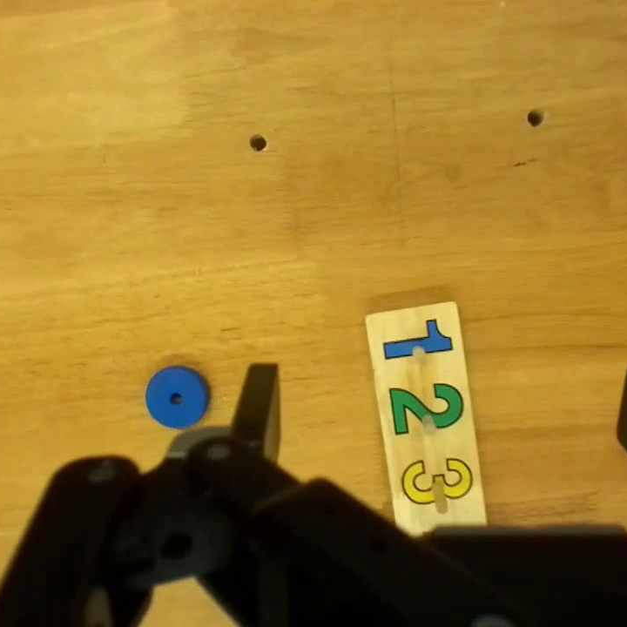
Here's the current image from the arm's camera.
Jaw opening for the blue disk?

About 40 millimetres, judging by the image.

